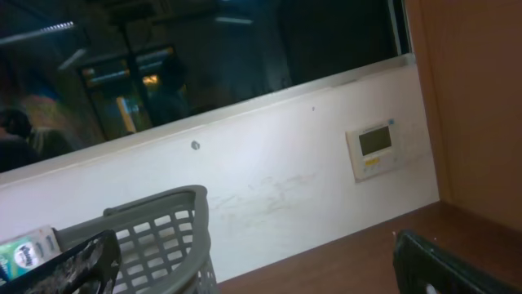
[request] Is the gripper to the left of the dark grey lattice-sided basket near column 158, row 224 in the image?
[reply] no
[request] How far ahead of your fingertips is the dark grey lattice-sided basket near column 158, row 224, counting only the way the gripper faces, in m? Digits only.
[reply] 0.293
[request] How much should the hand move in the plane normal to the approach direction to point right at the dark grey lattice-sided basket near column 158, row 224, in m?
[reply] 0.179 left and 0.247 down
